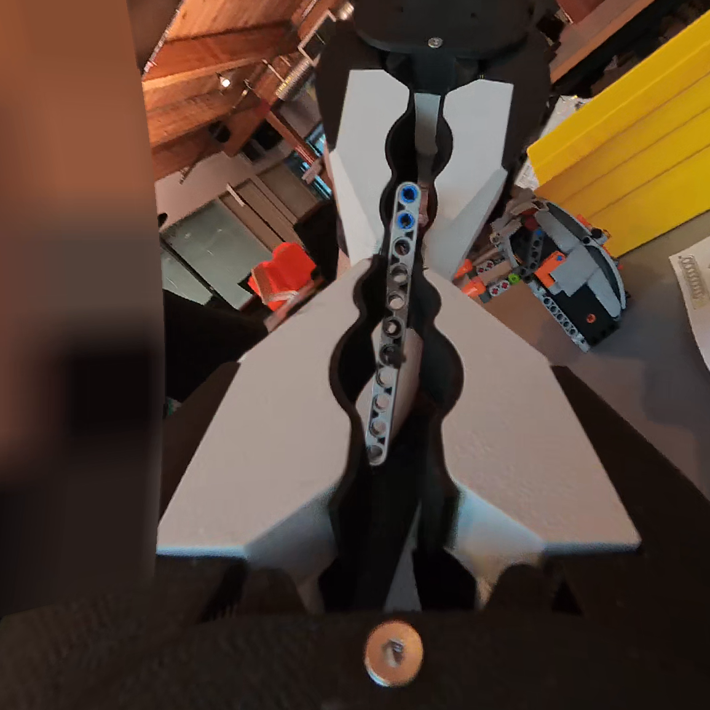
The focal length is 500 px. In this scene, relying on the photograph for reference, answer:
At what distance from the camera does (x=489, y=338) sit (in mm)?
100

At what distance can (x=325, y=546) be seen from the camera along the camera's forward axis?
0.075 m

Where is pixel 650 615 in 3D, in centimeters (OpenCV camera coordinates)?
(3.4, 3.0, 5.7)

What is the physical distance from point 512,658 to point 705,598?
0.026 meters

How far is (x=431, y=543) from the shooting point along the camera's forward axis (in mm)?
338

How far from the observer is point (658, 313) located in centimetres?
33.2

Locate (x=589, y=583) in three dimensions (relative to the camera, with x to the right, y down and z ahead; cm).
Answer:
(2.9, 2.7, 6.0)

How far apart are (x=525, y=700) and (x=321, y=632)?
2.1cm

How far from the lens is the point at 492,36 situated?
0.178 meters

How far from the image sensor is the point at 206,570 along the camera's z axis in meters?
0.067

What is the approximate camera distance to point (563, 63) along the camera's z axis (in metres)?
1.346

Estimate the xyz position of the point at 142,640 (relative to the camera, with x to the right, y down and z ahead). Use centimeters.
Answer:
(-2.3, 3.1, 6.1)

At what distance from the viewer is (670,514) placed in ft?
0.216

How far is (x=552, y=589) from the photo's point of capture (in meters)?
0.062
